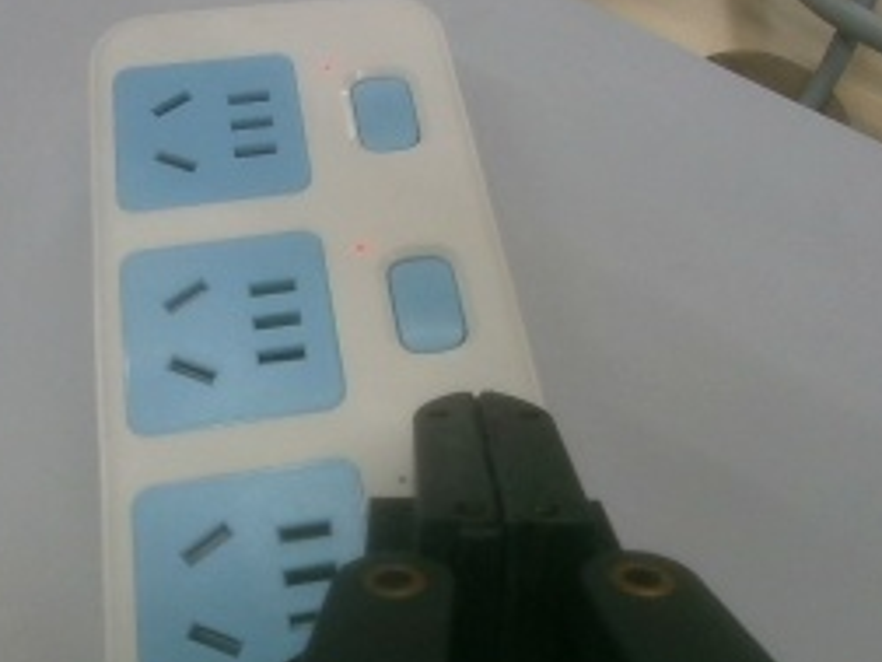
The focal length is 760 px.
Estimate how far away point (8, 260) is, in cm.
16.2
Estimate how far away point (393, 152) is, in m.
0.141
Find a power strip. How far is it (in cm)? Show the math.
Pixel: (309, 306)
Edges: (100, 353), (523, 339)
Span in pixels = sqrt((523 - 100)^2 + (353 - 339)^2) = 423 px
Real span: about 6.9 cm
Distance = focal length * real span / span in pixels = 760 * 6.9 / 423 = 12.4 cm
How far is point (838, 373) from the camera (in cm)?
16.2
